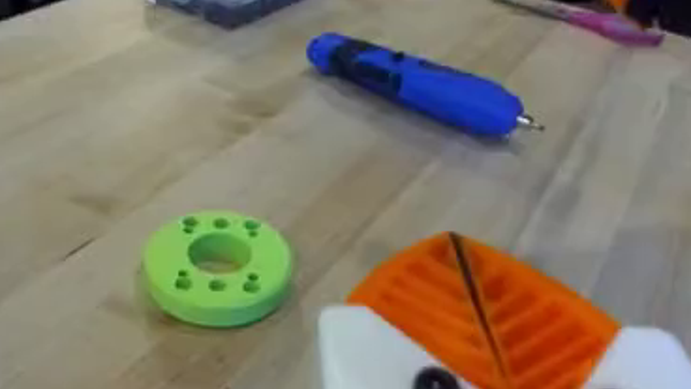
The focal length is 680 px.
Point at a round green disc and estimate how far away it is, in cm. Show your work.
Location: (218, 254)
Edge pixels: (143, 268), (291, 268)
Apparent span = 291 - 143 = 148 px
Real span: about 8.6 cm
Depth = focal length * real span / apparent span = 680 * 8.6 / 148 = 39.5 cm
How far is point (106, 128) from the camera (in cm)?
54.7
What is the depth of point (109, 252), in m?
0.43
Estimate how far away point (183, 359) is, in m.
0.37
